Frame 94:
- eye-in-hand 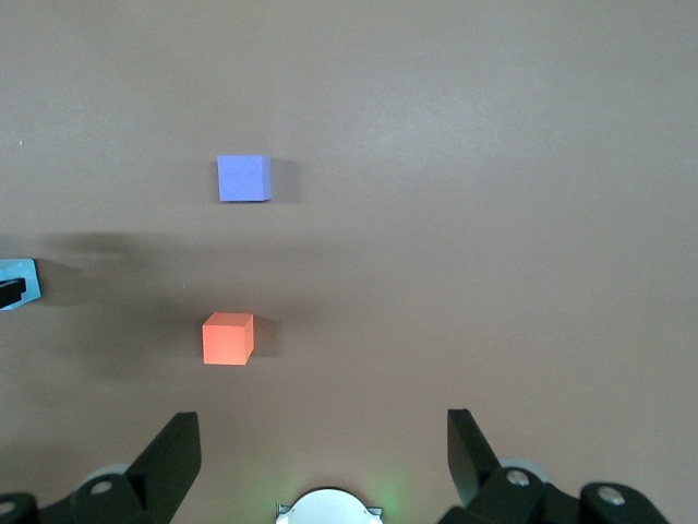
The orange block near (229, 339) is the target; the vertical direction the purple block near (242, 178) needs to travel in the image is down.
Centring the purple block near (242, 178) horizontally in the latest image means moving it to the right.
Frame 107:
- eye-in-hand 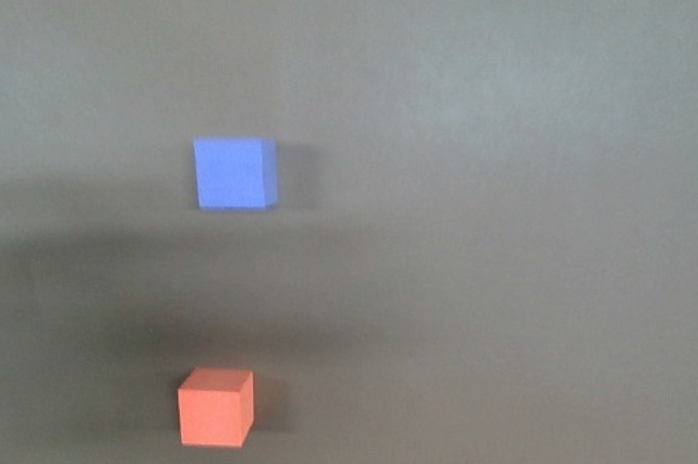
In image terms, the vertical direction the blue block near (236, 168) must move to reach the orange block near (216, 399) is down.
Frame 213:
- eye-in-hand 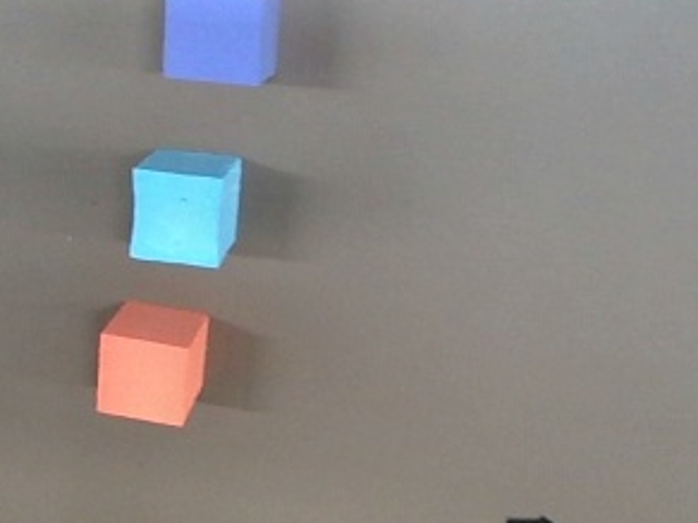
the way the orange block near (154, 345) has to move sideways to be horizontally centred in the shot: right.
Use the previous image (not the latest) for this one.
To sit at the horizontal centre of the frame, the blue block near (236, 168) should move right.
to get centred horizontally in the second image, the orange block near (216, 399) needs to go right.
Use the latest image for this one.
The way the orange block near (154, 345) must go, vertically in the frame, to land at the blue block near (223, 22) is up.
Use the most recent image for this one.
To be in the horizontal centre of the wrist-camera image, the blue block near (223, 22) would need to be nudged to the right.
